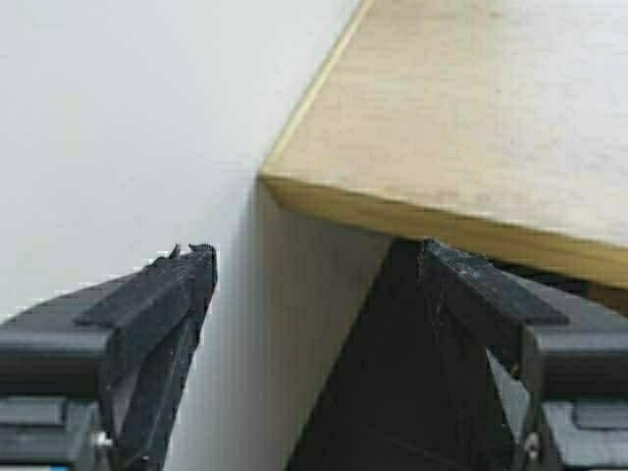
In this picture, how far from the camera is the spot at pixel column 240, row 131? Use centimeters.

76

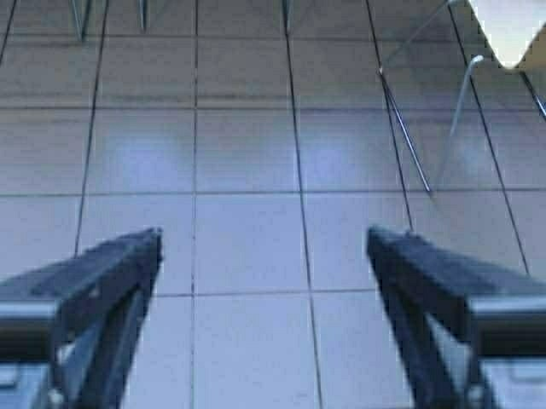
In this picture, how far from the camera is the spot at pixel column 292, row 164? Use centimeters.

151

